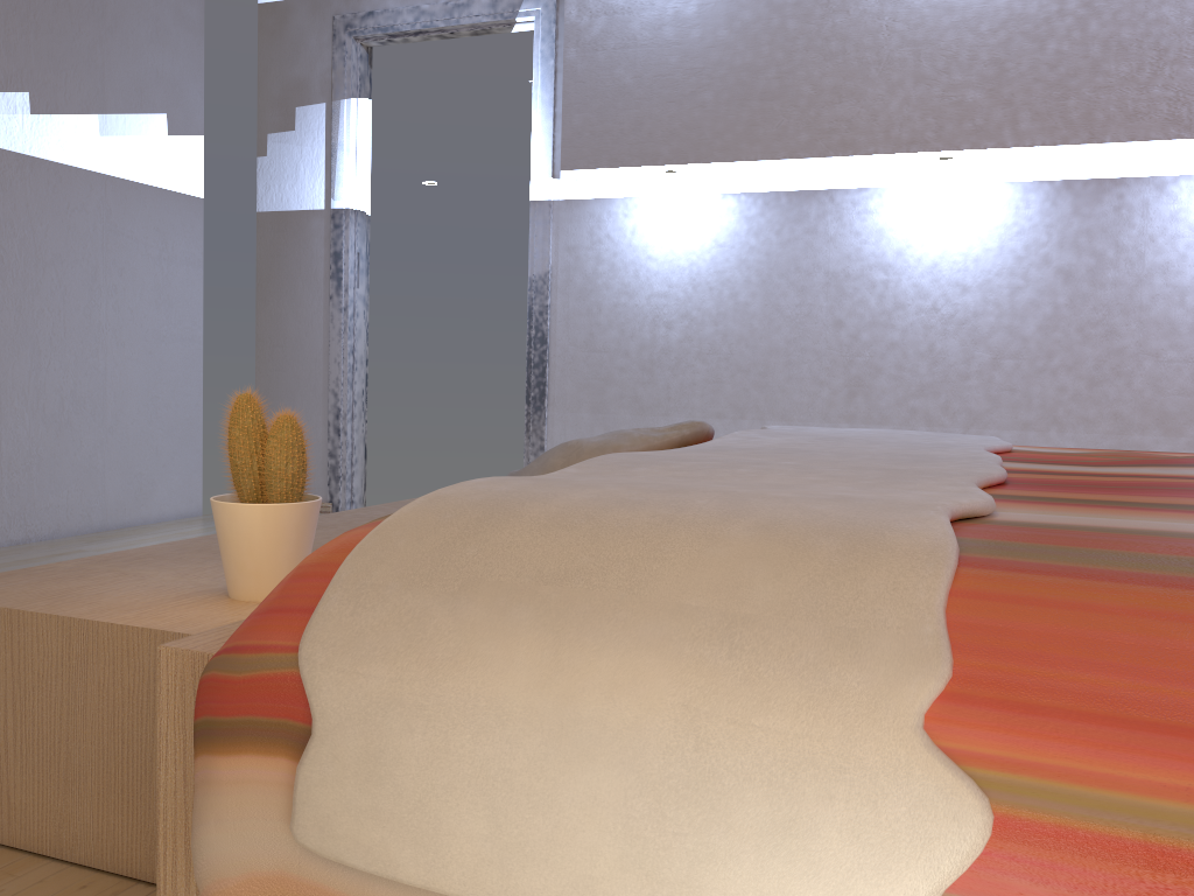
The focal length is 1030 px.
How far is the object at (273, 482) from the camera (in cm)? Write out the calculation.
Opposite edges: (284, 411), (247, 601)
Physical size ≈ 26.1 cm
Size in the image = √((284 - 247)² + (601 - 411)²) = 194 px
Distance = focal length × physical size / size in the image = 1030 × 26.1 / 194 = 138.6 cm
